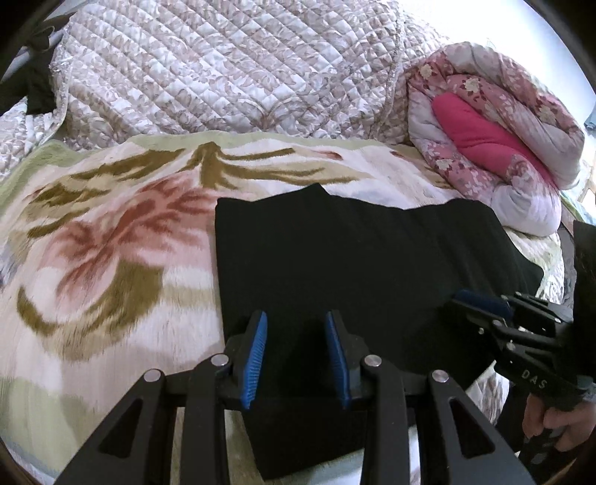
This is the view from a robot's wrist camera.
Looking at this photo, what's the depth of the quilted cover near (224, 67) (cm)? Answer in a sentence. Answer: The estimated depth of the quilted cover near (224, 67) from the camera is 32.4 cm.
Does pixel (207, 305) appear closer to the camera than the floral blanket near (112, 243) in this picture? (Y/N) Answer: Y
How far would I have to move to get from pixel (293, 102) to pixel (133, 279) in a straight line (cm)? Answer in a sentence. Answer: The distance from pixel (293, 102) to pixel (133, 279) is 43.2 cm.
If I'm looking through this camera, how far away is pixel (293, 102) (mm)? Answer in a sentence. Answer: Pixel (293, 102) is at a depth of 391 mm.
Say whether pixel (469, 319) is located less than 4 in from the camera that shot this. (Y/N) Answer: N
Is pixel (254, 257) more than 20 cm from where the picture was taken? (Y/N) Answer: N
